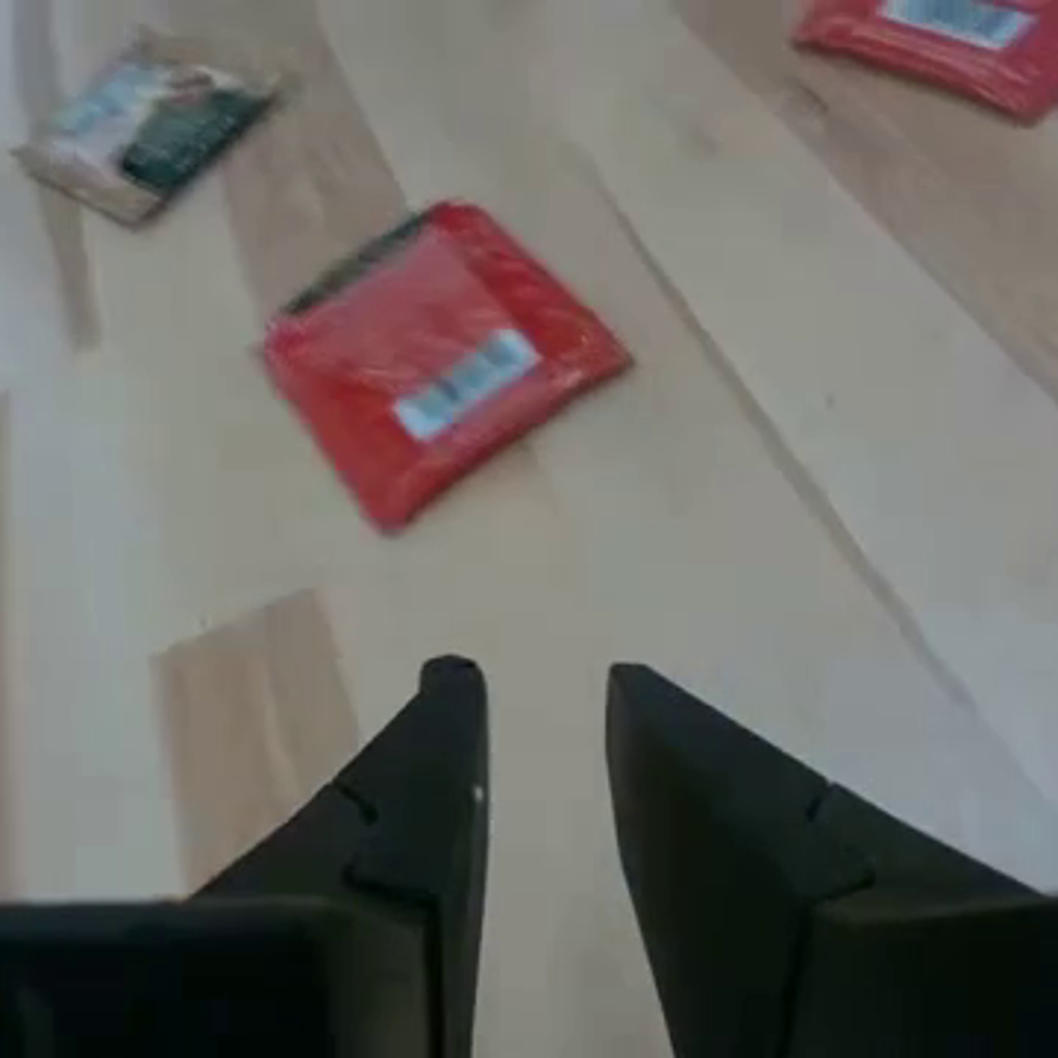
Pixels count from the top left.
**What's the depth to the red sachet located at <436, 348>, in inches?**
Looks like 8.3 inches.

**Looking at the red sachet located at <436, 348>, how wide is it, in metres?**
Around 0.064 metres across.

